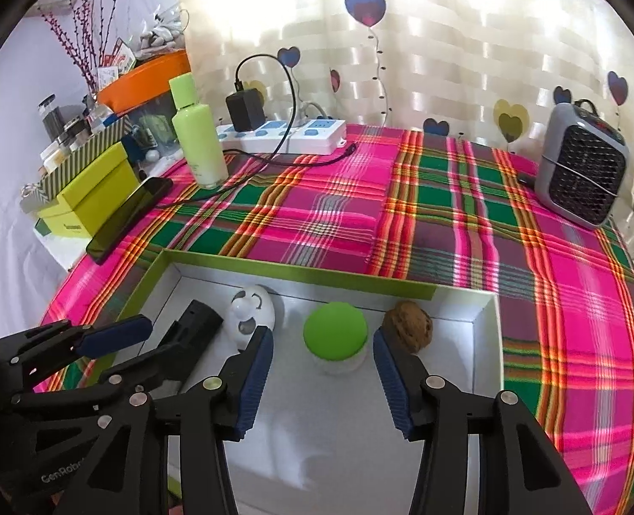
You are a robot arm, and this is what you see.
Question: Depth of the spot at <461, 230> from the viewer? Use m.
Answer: 0.205m.

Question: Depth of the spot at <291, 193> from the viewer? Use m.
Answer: 0.264m.

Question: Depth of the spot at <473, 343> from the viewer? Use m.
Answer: 0.136m.

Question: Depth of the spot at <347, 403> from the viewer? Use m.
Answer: 0.129m.

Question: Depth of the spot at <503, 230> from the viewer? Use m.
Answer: 0.198m.

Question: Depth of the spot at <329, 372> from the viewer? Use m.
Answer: 0.140m.

